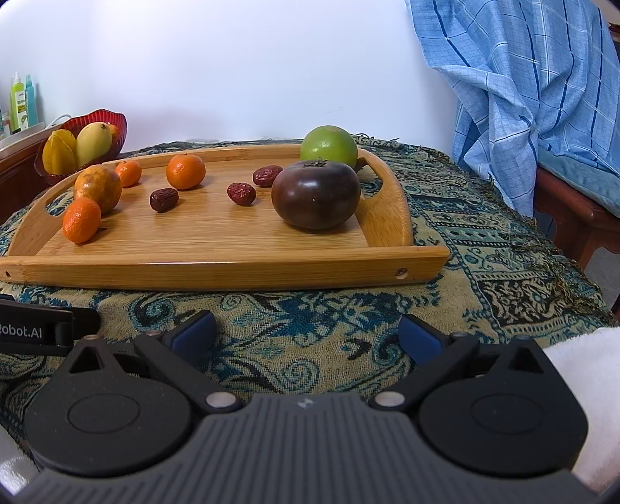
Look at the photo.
<question>What is the Euclidean distance between the bamboo tray seen at (x=209, y=244) and the dark purple fruit seen at (x=313, y=195)? I need it in centimeters. Return JSON.</question>
<answer>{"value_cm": 8.1}</answer>
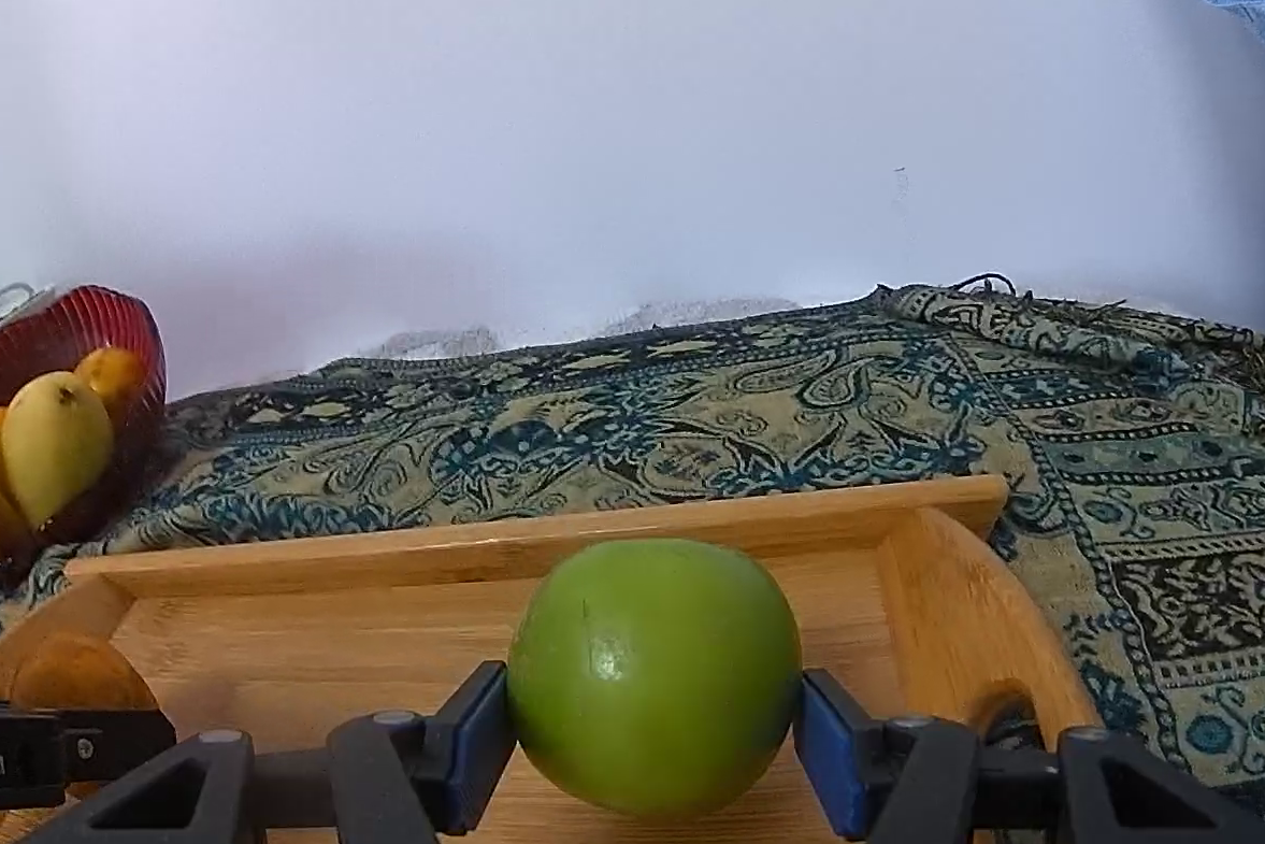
<question>What is the Euclidean distance between the wooden tray seen at (x=286, y=639) and the green fruit seen at (x=656, y=658)? I need it in centimeters. Return JSON.</question>
<answer>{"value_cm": 18.8}</answer>
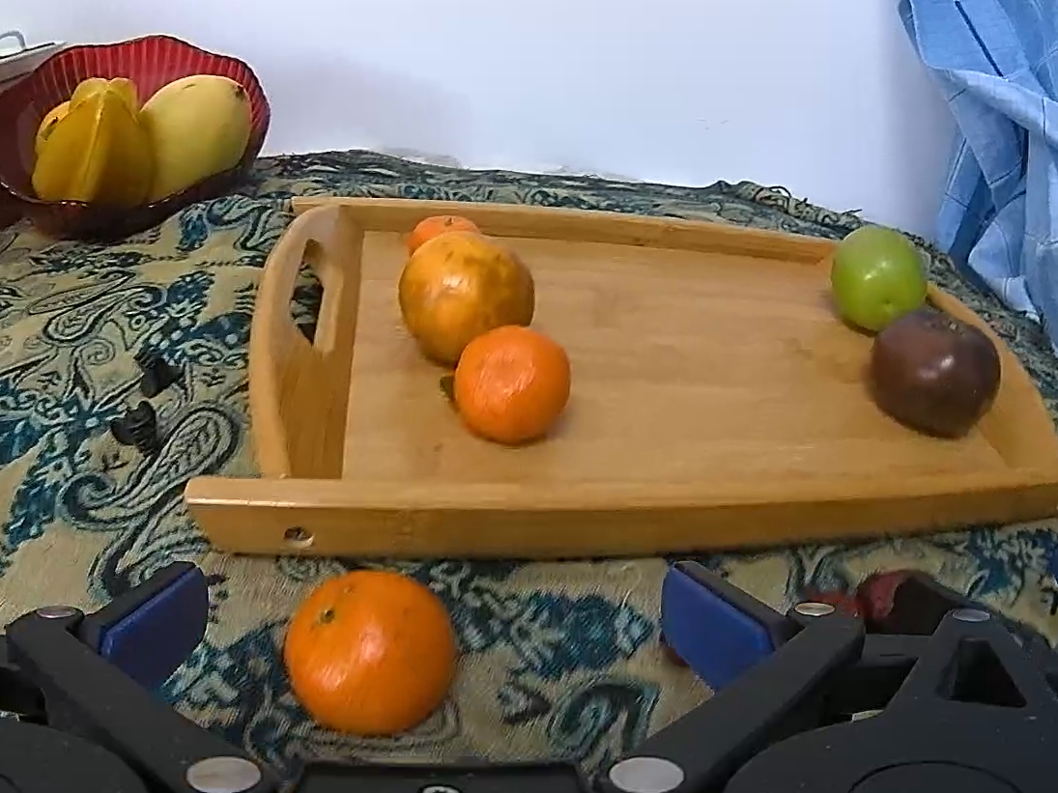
<question>What is the Euclidean distance between the big orange seen at (x=370, y=653) and the wooden tray seen at (x=724, y=417)? I need it in centimeters. Return JSON.</question>
<answer>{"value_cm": 18.2}</answer>
